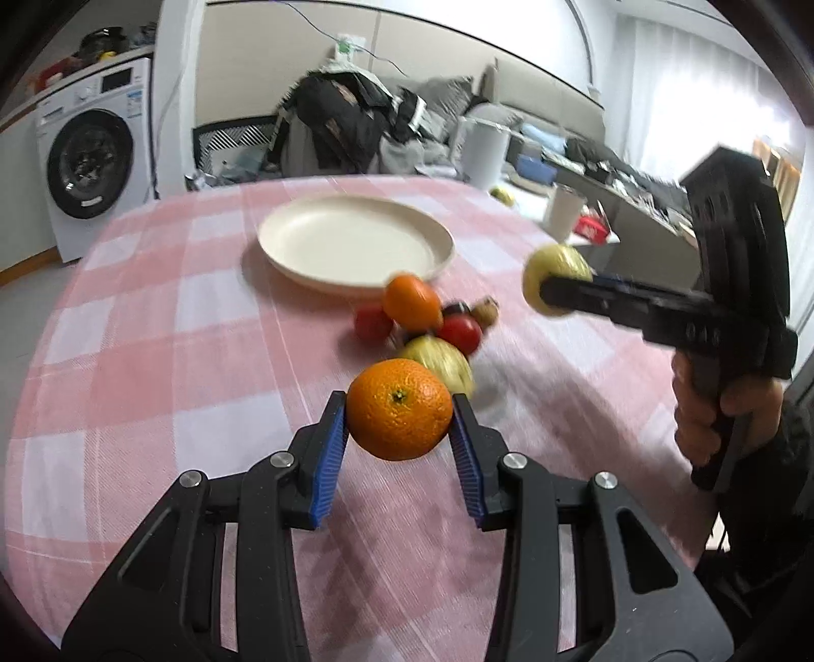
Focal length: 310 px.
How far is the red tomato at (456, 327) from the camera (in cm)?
24.4
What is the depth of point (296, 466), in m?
0.074
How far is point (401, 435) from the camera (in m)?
0.101
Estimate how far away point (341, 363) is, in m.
0.235
